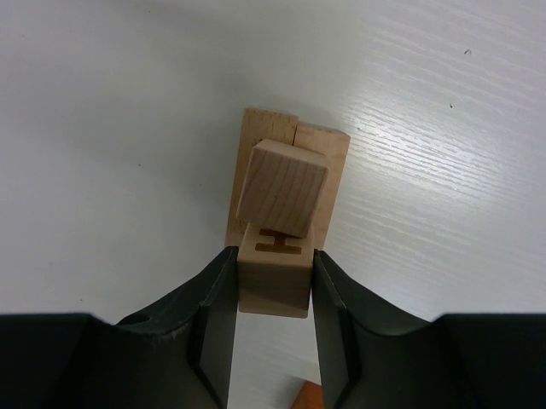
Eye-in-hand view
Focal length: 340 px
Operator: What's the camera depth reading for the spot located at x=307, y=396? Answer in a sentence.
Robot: The photo places the spot located at x=307, y=396 at a depth of 7.8 inches.
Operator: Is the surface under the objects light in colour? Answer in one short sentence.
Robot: Yes, the surface is whitish.
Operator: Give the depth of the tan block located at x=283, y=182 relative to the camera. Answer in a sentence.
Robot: In this image, the depth of the tan block located at x=283, y=182 is roughly 4.9 inches.
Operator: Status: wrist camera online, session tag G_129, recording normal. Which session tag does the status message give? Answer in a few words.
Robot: Session tag G_129
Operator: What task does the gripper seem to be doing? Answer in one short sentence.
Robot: It seems to be stacking or unstacking wooden blocks.
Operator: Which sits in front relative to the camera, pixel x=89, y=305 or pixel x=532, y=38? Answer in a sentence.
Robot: Of pixel x=89, y=305 and pixel x=532, y=38, the shallower in depth is pixel x=532, y=38.
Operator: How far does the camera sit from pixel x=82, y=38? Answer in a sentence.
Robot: Along the camera's viewing axis, pixel x=82, y=38 is 6.2 inches out.
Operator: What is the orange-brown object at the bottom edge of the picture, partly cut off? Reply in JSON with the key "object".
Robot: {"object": "part of an orange-brown block-like piece"}
